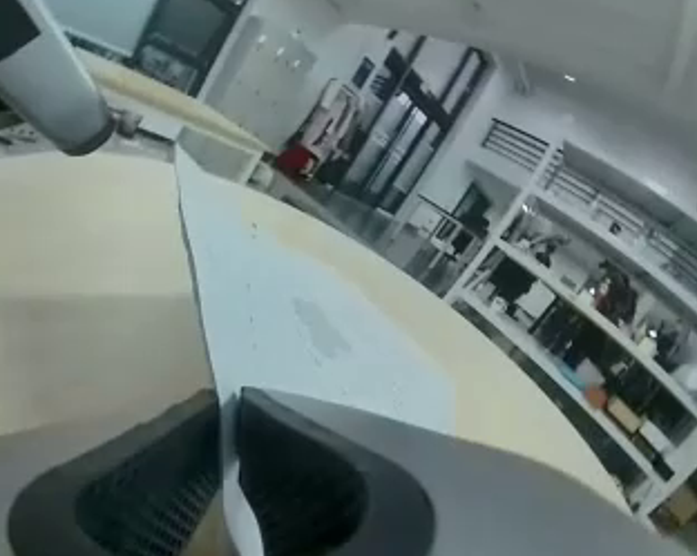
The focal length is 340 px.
> Which one's further back, the surface at (153, 204) or the surface at (521, 260)?
A. the surface at (153, 204)
B. the surface at (521, 260)
B
> Check whether the distance from the camera to the surface at (445, 21) is below 7m.
A. Yes
B. No
A
> Estimate the camera's range to the surface at (175, 103).
A. 2.27m
B. 1.28m
C. 7.15m
D. 4.02m
B
> Find the depth of the surface at (450, 12).
A. 5.57m
B. 3.02m
C. 1.64m
D. 10.26m
B
> Find the depth of the surface at (135, 23).
A. 0.85m
B. 1.49m
C. 2.60m
D. 0.49m
C
> From the camera, how far is the surface at (123, 14)?
A. 1.15m
B. 2.46m
B
